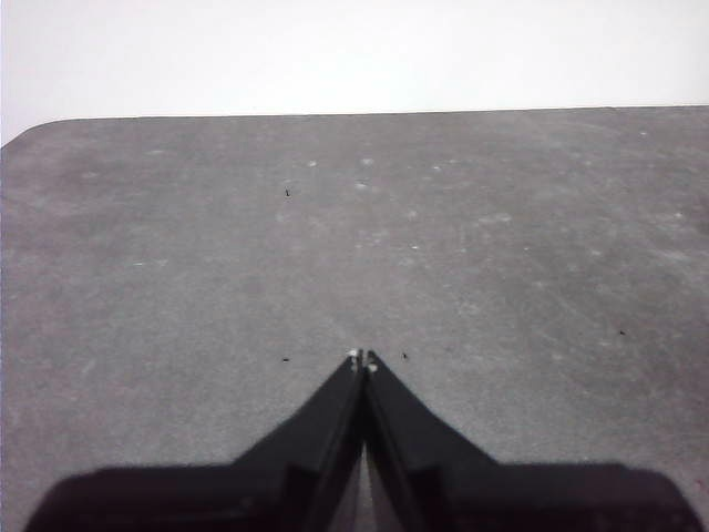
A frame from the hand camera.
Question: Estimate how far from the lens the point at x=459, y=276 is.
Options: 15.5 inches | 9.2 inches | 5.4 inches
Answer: 15.5 inches

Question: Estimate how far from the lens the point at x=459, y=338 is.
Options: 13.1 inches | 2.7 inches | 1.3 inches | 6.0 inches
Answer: 13.1 inches

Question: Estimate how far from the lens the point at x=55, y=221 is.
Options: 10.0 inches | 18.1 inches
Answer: 18.1 inches

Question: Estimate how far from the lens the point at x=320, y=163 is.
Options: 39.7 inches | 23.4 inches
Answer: 23.4 inches

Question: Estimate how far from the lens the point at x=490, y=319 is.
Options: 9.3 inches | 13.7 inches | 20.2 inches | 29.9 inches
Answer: 13.7 inches

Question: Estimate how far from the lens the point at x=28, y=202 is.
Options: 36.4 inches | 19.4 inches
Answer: 19.4 inches

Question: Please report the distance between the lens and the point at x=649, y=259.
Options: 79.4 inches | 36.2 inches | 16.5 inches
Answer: 16.5 inches

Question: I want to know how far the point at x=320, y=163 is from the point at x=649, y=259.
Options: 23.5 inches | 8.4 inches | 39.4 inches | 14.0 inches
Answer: 14.0 inches

